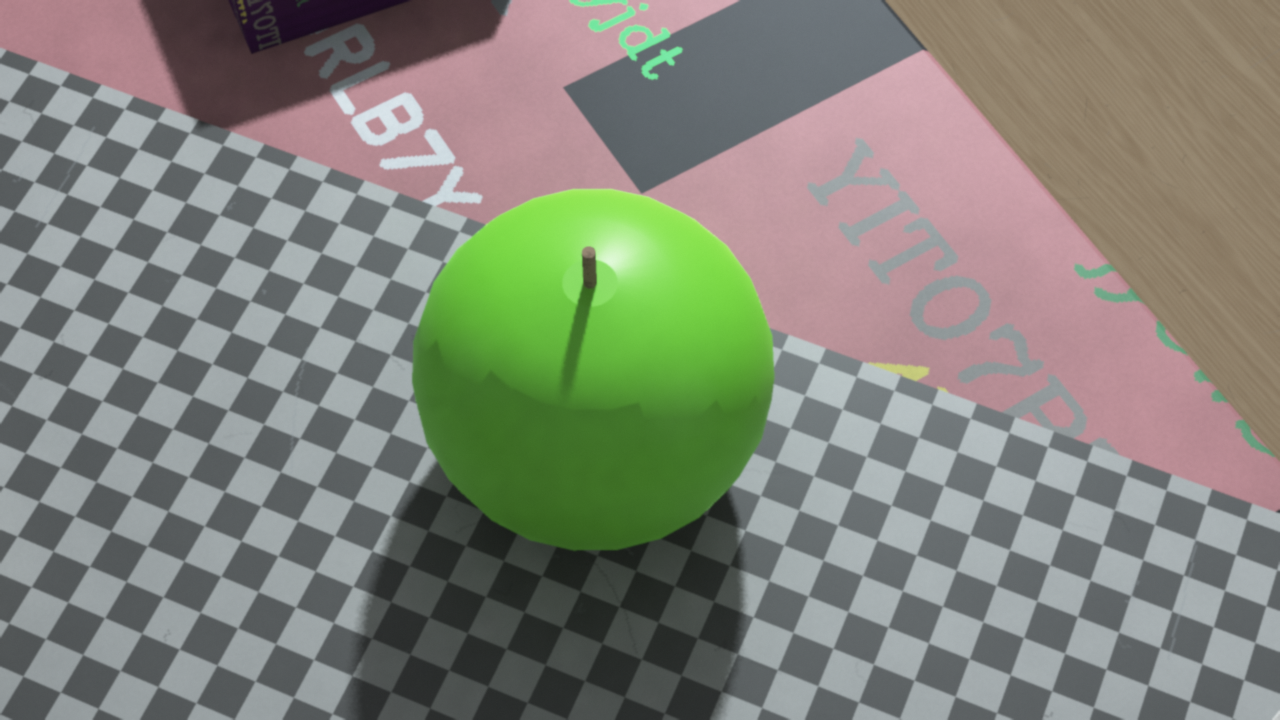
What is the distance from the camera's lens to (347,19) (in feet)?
1.56

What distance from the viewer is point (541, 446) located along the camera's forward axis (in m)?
0.36

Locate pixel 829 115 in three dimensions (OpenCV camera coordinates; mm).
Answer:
(43, -55, 463)

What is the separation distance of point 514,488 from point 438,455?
2.1cm

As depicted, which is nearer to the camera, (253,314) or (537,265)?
(537,265)

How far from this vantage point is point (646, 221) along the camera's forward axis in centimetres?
37.7

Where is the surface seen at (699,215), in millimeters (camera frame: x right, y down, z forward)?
(13, -32, 450)

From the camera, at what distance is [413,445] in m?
0.42

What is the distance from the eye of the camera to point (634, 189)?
454 mm

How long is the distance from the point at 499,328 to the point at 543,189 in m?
0.09

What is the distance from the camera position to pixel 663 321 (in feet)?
1.19

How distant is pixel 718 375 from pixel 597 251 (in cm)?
3.1

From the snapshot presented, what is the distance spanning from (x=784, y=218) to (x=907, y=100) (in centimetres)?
4.3

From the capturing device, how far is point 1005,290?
0.44 meters

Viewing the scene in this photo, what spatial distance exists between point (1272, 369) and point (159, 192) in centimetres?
82.8

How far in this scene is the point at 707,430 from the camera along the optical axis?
36.9 cm

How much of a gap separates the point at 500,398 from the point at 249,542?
0.251ft

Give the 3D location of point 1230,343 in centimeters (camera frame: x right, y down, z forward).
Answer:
(32.9, -0.9, 115.0)

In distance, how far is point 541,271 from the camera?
0.37m
